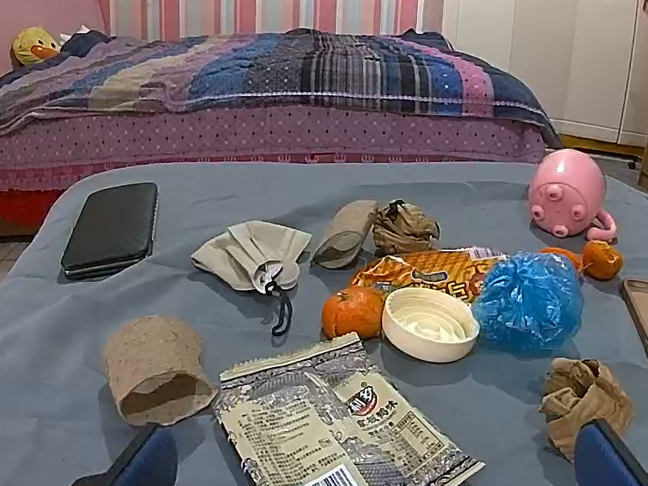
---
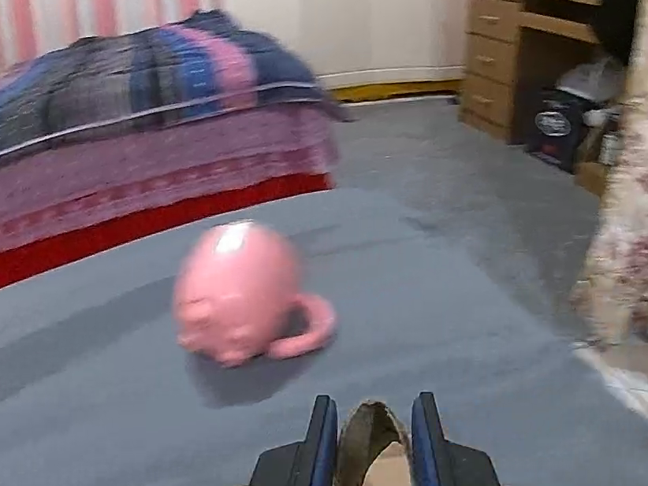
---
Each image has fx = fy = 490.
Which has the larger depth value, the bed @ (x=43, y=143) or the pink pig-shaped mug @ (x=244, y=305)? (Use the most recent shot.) The bed is the more distant one.
